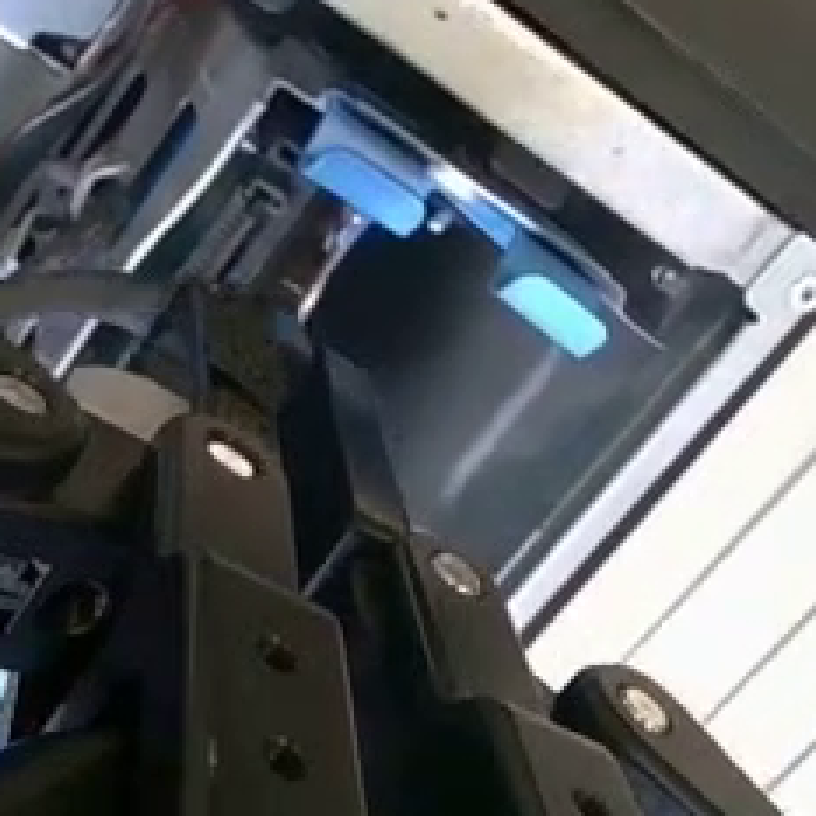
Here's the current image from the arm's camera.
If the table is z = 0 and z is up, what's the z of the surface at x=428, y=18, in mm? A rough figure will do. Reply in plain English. Its height is 164 millimeters.
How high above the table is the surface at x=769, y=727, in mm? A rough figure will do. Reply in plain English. It's 0 millimeters up.
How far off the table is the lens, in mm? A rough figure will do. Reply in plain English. It's 319 millimeters up.
